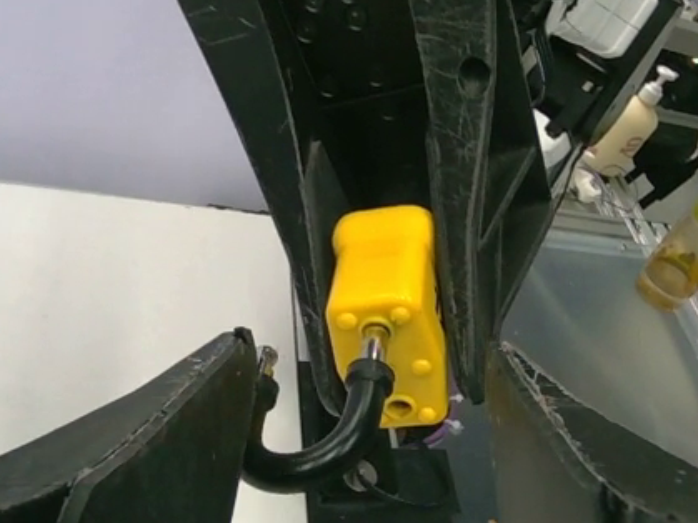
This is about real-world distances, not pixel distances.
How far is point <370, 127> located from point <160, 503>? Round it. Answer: My estimate is 15 cm.
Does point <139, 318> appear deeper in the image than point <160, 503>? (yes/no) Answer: Yes
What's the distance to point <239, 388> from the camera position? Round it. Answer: Roughly 13 cm from the viewpoint.
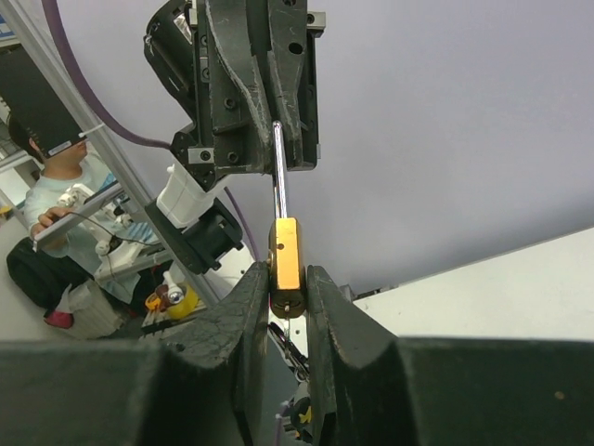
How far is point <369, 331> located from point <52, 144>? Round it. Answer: My estimate is 95 cm.
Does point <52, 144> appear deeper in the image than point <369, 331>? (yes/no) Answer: Yes
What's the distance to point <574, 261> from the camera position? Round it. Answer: Roughly 73 cm from the viewpoint.
